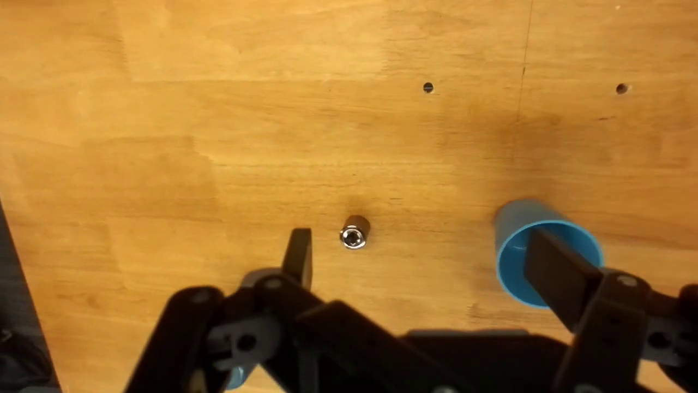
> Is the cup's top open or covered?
The cup's top is open, with no lid on it.
> How far off is point (613,146) from whoever took this picture, in inches?
13.9 inches
> i need the depth for point (513,367)
Measure in inches.
3.4 inches
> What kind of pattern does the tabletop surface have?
wood grain
> Does the point @ (354,232) appear closer to the camera than point (536,367) in this picture? Reply YES or NO.
NO
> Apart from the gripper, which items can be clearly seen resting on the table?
a blue cup and a small silver metal piece
> Is the camera closer to point (565,186) than to the point @ (512,229)? Reply YES or NO.
NO
